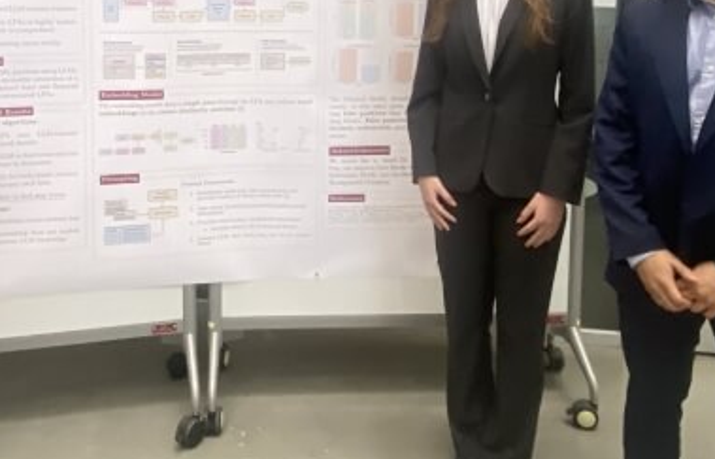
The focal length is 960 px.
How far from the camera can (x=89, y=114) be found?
8.71ft

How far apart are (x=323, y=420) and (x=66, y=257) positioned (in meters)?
0.93

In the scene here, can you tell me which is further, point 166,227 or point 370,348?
point 370,348

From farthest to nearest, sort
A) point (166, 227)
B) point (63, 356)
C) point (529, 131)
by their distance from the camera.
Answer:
1. point (63, 356)
2. point (166, 227)
3. point (529, 131)

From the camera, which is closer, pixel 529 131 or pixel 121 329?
pixel 529 131

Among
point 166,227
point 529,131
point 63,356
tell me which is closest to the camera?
point 529,131

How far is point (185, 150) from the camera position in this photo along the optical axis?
2.79 meters

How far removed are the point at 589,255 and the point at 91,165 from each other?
2.17m

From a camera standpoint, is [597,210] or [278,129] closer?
[278,129]

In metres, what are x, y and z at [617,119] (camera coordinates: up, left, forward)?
(0.22, -0.51, 2.03)

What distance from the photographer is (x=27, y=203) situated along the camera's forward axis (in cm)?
262

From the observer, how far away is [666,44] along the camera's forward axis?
191cm

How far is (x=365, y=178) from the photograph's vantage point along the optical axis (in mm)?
2958

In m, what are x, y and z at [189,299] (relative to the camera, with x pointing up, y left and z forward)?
(-0.22, 0.52, 2.95)

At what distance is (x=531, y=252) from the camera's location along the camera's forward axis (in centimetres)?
243

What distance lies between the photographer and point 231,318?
3020 mm

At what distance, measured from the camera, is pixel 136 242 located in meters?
2.79

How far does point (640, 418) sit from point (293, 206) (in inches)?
47.0

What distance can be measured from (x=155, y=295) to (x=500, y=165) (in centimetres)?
116

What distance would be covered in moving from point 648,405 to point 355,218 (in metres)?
1.11

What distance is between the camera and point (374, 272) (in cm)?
302

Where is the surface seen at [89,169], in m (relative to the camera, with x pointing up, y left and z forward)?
(0.17, 0.77, 2.69)

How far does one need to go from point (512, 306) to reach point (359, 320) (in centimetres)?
72
